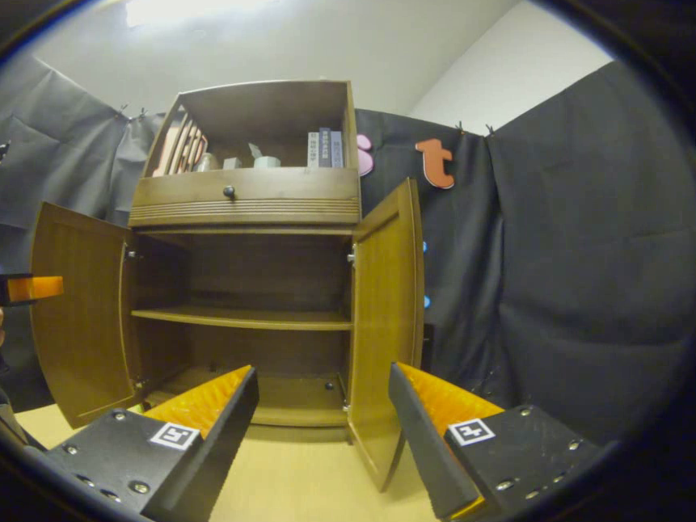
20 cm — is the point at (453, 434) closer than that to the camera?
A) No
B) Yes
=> B)
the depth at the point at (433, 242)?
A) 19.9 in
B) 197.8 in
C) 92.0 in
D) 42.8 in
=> D)
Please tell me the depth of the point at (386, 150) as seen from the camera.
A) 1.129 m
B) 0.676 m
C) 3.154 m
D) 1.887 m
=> A)
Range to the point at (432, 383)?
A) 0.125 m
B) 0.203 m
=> A)
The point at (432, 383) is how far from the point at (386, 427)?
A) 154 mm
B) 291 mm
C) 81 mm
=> B)
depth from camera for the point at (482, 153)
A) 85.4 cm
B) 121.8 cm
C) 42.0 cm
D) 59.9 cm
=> B)
